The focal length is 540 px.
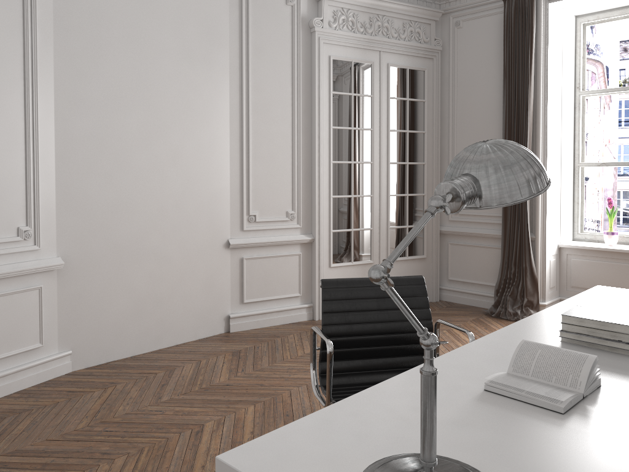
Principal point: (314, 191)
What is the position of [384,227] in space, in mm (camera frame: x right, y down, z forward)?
(714, 360, 5564)

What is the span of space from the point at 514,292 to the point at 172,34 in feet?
12.8

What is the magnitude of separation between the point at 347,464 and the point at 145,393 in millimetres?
2621

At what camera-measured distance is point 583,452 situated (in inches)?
47.8

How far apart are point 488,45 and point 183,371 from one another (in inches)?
168

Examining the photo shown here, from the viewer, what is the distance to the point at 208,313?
463 cm

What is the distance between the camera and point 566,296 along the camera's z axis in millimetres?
5433

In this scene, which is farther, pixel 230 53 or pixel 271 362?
pixel 230 53

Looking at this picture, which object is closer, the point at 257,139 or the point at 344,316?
the point at 344,316

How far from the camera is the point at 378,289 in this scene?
7.75 feet

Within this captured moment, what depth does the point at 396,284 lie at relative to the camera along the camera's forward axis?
2.39 m

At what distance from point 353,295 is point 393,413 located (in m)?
0.93

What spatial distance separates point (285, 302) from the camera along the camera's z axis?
16.6 feet

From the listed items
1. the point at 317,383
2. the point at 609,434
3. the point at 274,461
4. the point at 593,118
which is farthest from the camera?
the point at 593,118

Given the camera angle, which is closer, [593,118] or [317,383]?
[317,383]

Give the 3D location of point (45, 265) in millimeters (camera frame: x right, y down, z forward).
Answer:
(-1771, 487, 3579)

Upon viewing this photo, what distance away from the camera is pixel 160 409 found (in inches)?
126

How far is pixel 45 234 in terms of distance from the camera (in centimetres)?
364

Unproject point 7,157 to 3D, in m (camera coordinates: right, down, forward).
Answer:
(-1.93, -0.21, 3.41)

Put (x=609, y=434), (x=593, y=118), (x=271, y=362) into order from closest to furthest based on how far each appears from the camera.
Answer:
(x=609, y=434) < (x=271, y=362) < (x=593, y=118)

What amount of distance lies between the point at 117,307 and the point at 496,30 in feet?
14.4

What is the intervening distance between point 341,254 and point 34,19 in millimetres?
3236

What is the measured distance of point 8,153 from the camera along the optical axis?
3.42 metres
